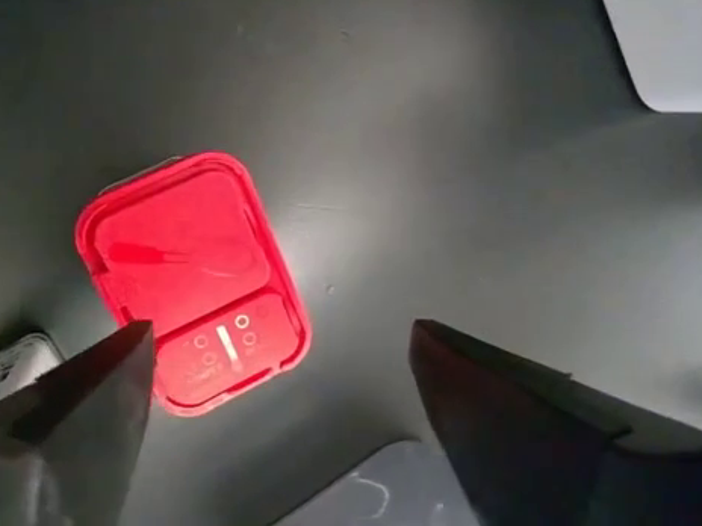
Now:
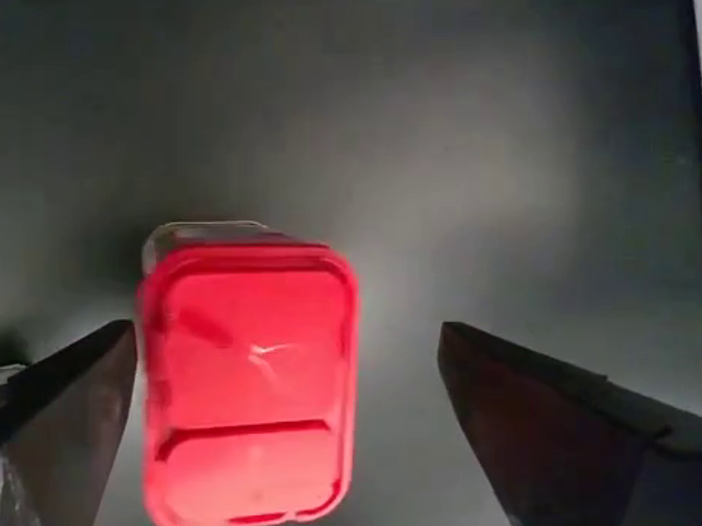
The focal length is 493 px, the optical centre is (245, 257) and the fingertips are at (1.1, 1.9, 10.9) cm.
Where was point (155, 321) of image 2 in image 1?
[98, 265]
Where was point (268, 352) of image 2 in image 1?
[194, 253]
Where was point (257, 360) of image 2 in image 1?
[188, 262]
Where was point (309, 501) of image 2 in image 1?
[285, 351]
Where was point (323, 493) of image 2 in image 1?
[293, 342]
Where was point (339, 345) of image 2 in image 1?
[249, 223]
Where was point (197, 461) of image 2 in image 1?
[180, 357]
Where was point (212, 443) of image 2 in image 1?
[185, 338]
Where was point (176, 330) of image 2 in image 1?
[113, 266]
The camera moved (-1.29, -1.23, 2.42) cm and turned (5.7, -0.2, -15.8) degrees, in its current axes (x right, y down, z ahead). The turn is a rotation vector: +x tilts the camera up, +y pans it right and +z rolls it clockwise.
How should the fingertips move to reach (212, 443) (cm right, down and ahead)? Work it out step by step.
Same point in image 1: (185, 338)
Lens distortion: small
Corrected for the turn = (185, 338) rotated by (-5.7, 0.2, 15.8) degrees = (159, 369)
Parallax in y = 369 − 443 = -74 px
Pixels from centre = 369 − 257 = 112 px
Depth = (focal length × move down − pixels from centre × move ahead) ÷ parallax = (493 × (-1.23) − 112 × 2.42) ÷ (-74) = (-606.39 − 271.04) ÷ (-74) = -877.43 ÷ (-74) = 11.9 cm
Right of the camera = (x − centre x) × depth ÷ focal length = (212 − 245) × 11.9 ÷ 493 = -0.8 cm
Down from the camera = (y − centre y) × depth ÷ focal length = (443 − 257) × 11.9 ÷ 493 = 4.5 cm
From the fingertips = (right, down, depth) − fingertips = (-0.8, 4.5, 11.9) − (1.1, 1.9, 10.9) = (-1.9, 2.6, 1.0) cm
Would closing now pinch that exact spot? no
